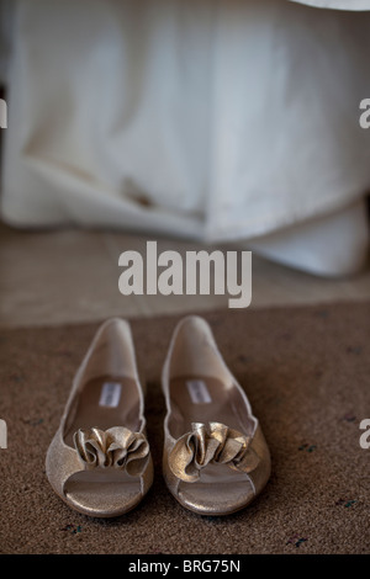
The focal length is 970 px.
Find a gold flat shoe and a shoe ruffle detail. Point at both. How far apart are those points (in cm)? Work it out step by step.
Gold flat shoe: at (102, 431), depth ≈ 82.0 cm
Shoe ruffle detail: at (211, 451), depth ≈ 80.5 cm
Offset across the image ≈ 9.2 cm
Depth offset = 82.0 − 80.5 = 1.5 cm
Distance = √(offset across the image² + depth offset²) = √(9.2² + 1.5²) = 9.3 cm
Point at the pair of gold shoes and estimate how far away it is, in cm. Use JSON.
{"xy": [191, 429], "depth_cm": 89.4}
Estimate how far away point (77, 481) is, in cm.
82.3
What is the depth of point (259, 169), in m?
1.189
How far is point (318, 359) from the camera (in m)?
1.084
